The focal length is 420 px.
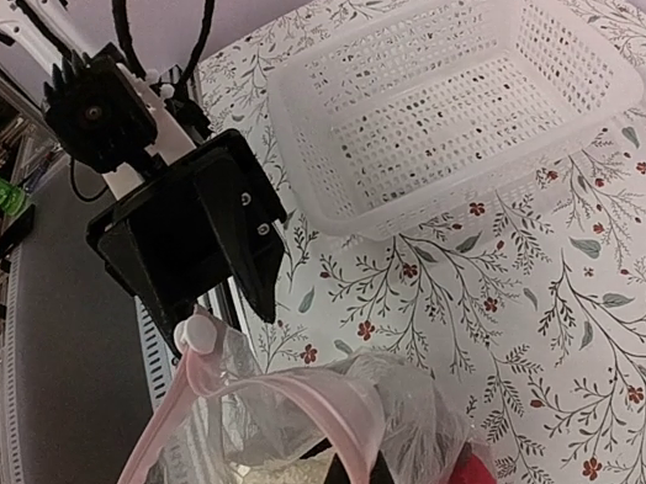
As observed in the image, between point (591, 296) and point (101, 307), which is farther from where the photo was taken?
point (101, 307)

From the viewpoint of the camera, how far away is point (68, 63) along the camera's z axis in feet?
0.45

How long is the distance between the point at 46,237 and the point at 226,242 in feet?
2.42

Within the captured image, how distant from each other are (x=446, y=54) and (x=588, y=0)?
28.8 cm

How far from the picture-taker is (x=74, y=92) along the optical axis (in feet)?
0.46

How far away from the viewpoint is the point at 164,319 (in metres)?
0.16

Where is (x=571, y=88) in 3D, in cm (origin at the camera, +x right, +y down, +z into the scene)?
(27.8, -17.7, 39.6)

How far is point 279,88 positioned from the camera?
1.496 ft

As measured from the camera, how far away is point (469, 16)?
454 millimetres

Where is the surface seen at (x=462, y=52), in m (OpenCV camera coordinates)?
(0.180, -0.250, 0.491)

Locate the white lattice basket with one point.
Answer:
(413,197)

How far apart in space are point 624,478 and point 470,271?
0.25 m

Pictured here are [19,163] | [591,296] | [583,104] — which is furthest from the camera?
[19,163]

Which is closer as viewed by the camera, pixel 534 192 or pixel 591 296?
pixel 591 296

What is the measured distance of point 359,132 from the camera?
1.684 ft

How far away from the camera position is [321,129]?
517 mm

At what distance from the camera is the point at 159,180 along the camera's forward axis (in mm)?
205

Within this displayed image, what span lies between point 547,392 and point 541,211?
7.13 inches
